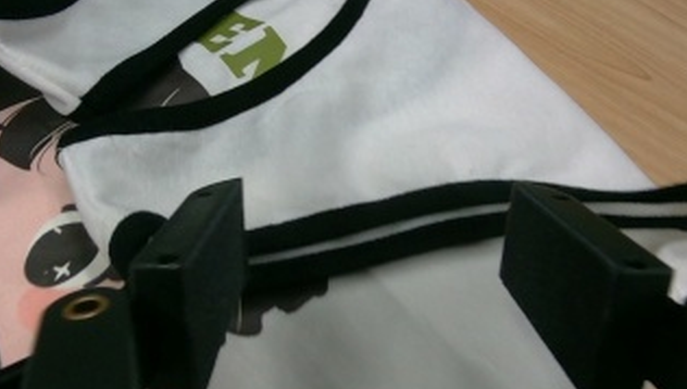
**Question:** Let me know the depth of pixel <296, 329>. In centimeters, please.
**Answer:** 12.1 cm

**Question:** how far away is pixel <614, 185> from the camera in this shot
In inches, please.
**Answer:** 6.1 in

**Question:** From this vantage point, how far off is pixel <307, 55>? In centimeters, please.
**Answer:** 15.9 cm

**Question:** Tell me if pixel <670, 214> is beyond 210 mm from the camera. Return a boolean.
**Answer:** false

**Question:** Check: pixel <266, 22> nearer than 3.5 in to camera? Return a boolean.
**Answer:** false

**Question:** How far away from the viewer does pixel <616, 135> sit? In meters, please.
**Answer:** 0.177 m

